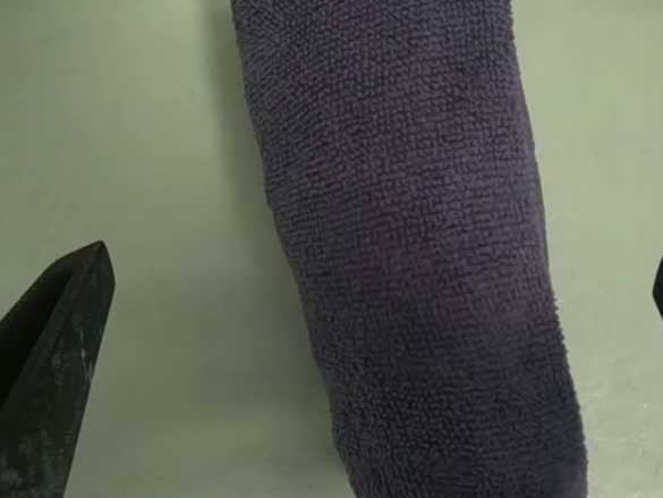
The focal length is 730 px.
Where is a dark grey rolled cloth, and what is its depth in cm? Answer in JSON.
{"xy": [411, 216], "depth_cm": 12.7}
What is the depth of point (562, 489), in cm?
13.2
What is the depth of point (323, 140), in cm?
13.3
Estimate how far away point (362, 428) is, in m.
0.136
